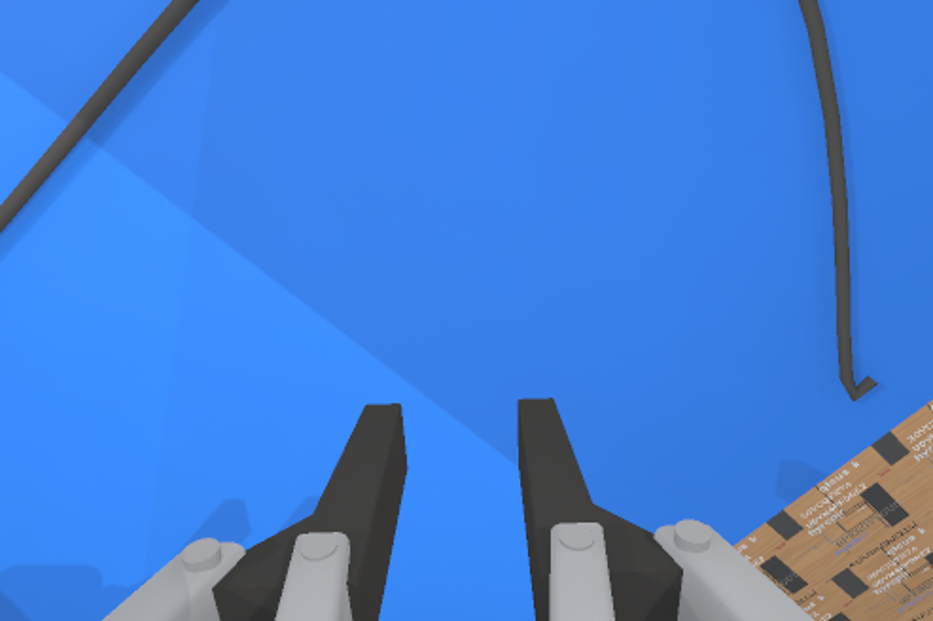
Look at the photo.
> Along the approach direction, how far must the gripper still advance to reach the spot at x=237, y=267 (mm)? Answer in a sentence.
For the fingertips to be even with the spot at x=237, y=267, the arm must advance 93 millimetres.
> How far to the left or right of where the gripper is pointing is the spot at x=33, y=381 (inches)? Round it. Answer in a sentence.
With respect to the gripper tips, the lateral displacement of the spot at x=33, y=381 is 6 inches to the left.
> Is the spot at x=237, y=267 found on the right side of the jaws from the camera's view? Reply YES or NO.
NO
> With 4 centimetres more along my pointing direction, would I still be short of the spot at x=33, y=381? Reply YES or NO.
YES
